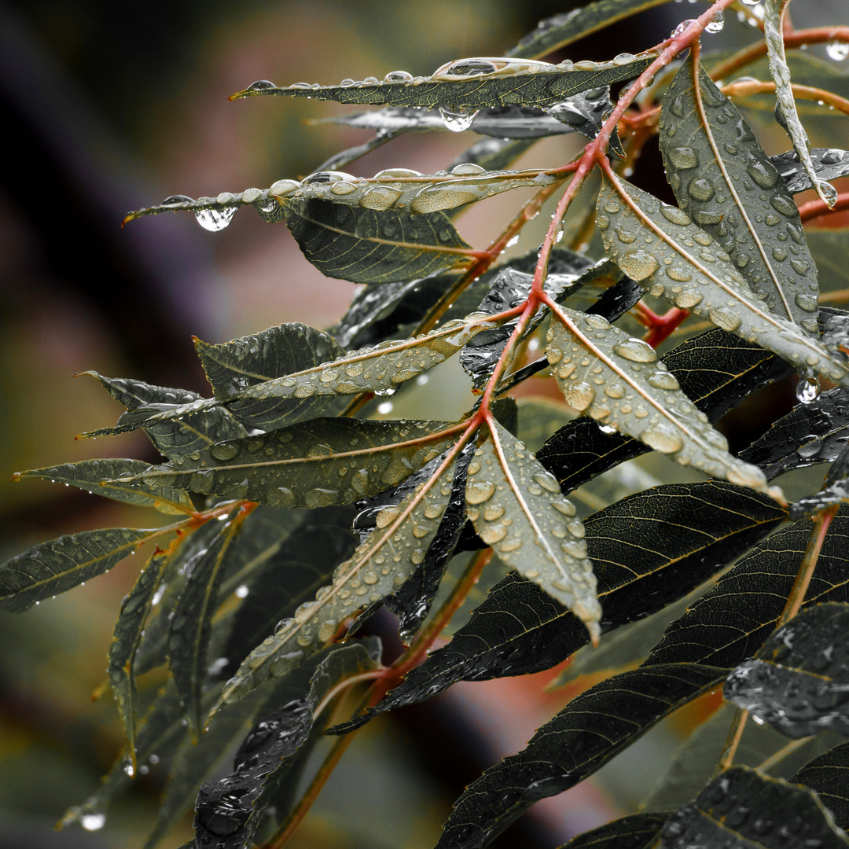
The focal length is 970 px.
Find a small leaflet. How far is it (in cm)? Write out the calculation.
Location: (738, 194)
Endpoints: (674, 77), (817, 337)
Span in pixels = sqrt((817 - 674)**2 + (337 - 77)**2) = 297 px
Physical span ~ 4.1 cm
Distance = focal length * physical span / span in pixels = 970 * 4.1 / 297 = 13.4 cm
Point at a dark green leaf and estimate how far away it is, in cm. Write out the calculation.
Location: (619, 575)
Endpoints: (372, 711), (759, 494)
Span in pixels = sqrt((759 - 372)**2 + (711 - 494)**2) = 444 px
Physical span ~ 6.1 cm
Distance = focal length * physical span / span in pixels = 970 * 6.1 / 444 = 13.3 cm
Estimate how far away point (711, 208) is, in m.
0.133
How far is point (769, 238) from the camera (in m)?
0.131
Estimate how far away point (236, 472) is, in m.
0.128
